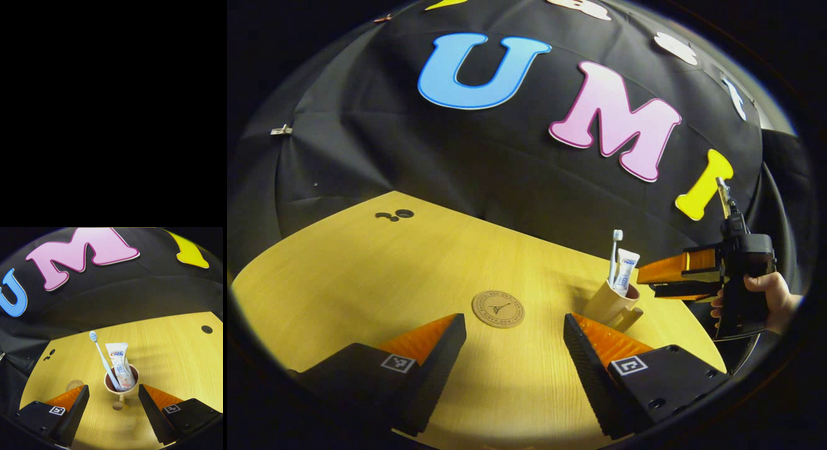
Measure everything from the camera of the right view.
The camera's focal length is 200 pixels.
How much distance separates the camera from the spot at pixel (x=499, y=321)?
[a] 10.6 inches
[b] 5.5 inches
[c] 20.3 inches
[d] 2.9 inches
[a]
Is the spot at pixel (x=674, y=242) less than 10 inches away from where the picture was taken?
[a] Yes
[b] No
[b]
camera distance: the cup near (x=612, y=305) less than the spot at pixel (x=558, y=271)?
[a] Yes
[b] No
[a]
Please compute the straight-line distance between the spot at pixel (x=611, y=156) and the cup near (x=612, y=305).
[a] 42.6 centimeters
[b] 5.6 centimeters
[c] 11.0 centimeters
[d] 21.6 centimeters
[a]
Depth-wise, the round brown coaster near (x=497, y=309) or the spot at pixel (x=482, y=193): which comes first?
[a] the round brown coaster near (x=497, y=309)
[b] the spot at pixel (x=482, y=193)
[a]
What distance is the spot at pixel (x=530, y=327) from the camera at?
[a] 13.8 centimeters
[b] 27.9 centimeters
[b]
